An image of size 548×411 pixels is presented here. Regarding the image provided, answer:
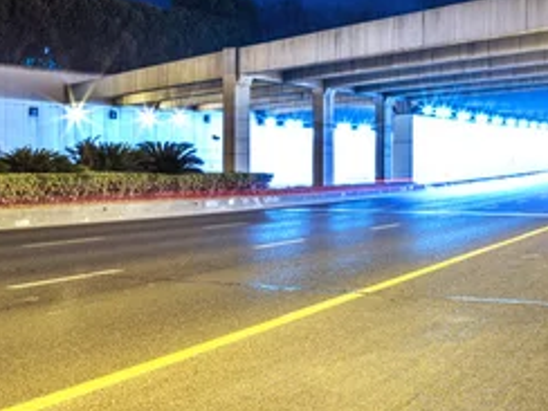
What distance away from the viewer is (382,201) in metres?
35.5

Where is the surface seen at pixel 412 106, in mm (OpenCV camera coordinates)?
(8961, -6453, 51505)

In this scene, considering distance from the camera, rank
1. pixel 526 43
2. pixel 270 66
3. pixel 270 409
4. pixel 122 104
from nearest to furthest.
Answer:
pixel 270 409 < pixel 526 43 < pixel 270 66 < pixel 122 104

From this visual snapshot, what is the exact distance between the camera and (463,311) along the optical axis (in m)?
9.02

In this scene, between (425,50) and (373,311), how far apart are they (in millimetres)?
25232

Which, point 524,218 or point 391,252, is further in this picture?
point 524,218

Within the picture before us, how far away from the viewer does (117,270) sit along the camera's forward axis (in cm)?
1238

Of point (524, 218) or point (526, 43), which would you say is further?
point (526, 43)

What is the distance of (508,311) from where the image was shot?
9.08 meters

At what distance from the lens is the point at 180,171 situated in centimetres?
3429

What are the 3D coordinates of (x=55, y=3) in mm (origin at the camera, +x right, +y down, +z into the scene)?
(-19255, -17805, 69186)

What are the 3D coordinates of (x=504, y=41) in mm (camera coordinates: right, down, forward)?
(9122, -6517, 31287)

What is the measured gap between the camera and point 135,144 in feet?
159

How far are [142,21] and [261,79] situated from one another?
134 feet

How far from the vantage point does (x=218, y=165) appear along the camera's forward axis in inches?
2115

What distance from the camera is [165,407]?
539 centimetres

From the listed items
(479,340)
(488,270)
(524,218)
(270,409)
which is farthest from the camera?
(524,218)

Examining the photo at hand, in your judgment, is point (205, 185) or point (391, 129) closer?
point (205, 185)

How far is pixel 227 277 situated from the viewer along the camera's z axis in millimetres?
11613

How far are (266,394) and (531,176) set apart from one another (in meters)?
63.6

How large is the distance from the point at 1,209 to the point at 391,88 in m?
28.2

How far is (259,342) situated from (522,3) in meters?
22.7

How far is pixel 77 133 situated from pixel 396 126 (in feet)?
66.7
